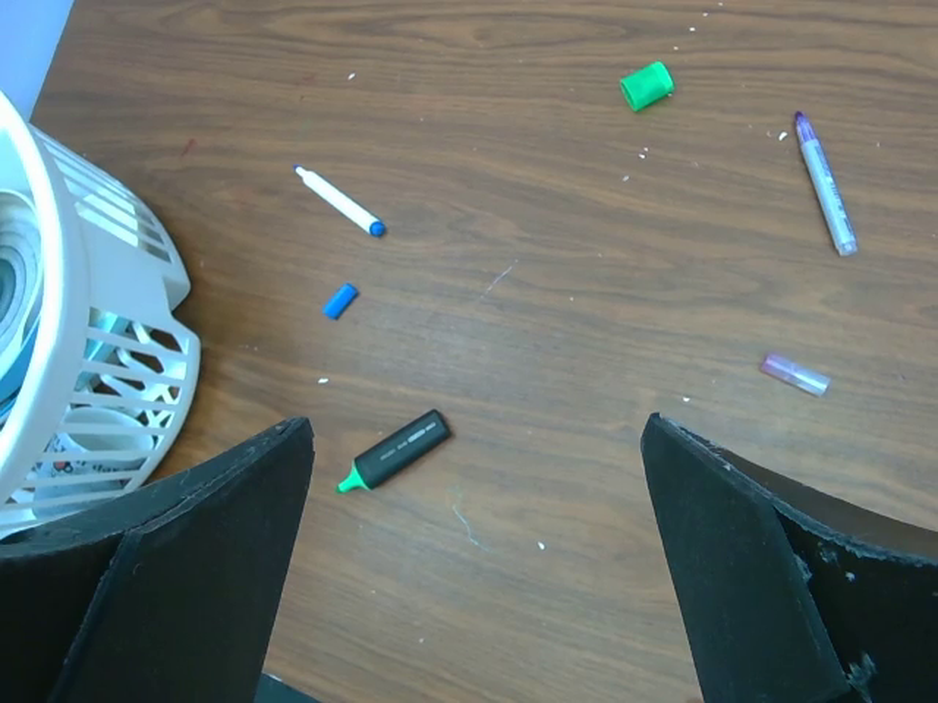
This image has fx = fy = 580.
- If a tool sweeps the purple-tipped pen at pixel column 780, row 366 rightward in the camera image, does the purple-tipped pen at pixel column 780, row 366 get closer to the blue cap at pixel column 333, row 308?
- no
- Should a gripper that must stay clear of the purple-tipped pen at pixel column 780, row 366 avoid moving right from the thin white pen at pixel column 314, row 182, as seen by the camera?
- yes
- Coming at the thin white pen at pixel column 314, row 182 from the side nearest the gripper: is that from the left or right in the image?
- right
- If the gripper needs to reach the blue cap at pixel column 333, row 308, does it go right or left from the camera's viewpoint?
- left
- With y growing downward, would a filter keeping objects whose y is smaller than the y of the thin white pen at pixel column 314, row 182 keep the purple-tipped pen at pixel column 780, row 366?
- no
